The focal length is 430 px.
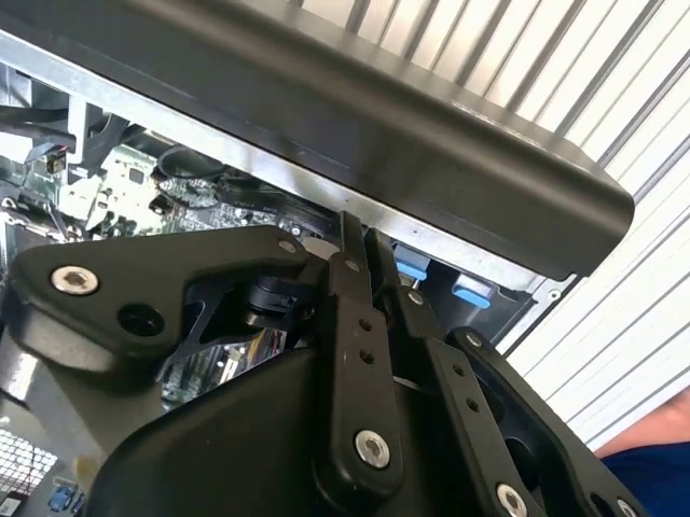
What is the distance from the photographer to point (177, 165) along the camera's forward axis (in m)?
0.328

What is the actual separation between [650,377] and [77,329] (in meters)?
0.490

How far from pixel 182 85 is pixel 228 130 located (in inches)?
0.79

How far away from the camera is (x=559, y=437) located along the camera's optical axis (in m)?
0.089

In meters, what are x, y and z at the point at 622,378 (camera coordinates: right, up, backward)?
(0.270, -0.117, -0.409)

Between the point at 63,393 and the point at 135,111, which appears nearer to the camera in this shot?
the point at 63,393

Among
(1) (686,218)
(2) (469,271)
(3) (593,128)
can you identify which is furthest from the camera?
(1) (686,218)

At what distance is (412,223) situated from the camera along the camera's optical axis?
15.9 centimetres

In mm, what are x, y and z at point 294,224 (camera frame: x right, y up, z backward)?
(-19, 13, -162)

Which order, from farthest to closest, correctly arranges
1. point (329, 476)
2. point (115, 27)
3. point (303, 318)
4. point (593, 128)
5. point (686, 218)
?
point (686, 218) > point (593, 128) > point (115, 27) > point (303, 318) > point (329, 476)

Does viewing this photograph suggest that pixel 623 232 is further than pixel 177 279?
Yes

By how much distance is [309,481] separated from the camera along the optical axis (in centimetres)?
6.3

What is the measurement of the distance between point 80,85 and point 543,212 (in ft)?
0.555

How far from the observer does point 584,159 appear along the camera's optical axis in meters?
0.180

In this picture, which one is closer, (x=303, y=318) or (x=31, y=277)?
(x=31, y=277)

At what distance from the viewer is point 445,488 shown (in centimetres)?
7.1

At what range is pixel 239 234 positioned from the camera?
0.104m

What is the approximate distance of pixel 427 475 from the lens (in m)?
0.072

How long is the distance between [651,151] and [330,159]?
26.8 centimetres

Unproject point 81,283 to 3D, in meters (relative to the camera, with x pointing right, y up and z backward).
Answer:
(-0.043, -0.004, -0.069)

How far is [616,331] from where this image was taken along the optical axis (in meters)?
0.380

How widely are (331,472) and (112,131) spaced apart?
192 mm

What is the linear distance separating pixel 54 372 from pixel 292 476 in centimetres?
3.9
